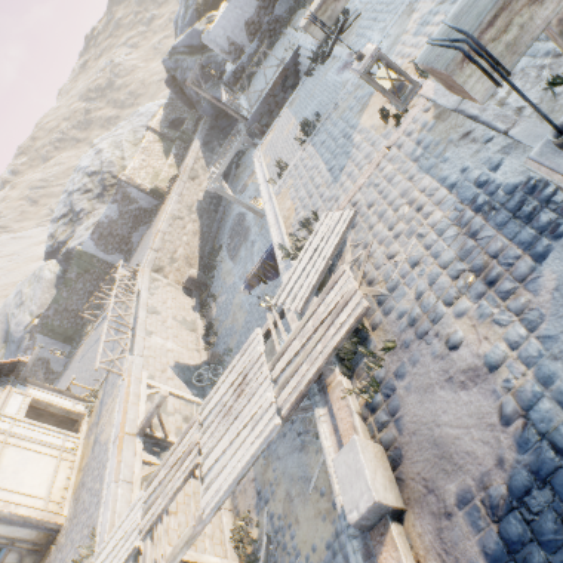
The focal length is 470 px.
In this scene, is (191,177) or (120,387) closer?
(120,387)

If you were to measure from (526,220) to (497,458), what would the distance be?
2401 mm

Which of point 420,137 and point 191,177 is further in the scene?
point 191,177

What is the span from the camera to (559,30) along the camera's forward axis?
3.97 m

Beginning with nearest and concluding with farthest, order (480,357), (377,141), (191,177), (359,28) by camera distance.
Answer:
(480,357), (377,141), (359,28), (191,177)

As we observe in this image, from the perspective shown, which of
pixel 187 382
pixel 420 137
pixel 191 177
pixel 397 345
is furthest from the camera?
pixel 191 177

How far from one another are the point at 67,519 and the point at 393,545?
13810 millimetres

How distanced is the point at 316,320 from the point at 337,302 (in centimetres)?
52

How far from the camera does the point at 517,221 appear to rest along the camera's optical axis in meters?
4.90

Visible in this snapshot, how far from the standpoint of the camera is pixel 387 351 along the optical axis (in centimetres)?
565

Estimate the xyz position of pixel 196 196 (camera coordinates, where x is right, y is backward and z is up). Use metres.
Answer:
(-5.41, -30.72, 5.61)

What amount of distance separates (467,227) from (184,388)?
14487mm

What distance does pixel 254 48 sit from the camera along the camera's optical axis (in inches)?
990

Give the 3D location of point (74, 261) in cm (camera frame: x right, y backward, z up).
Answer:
(-1410, -3363, 153)

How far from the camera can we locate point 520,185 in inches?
200

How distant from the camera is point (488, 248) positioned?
16.8ft

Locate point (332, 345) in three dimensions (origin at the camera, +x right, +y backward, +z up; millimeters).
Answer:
(704, -6381, -837)

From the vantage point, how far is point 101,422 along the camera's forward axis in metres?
17.3

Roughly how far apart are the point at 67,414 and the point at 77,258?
16674 millimetres

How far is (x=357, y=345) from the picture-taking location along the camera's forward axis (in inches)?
232

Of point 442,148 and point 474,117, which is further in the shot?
point 442,148

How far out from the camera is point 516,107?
5699mm

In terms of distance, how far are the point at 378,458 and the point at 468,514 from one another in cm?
112
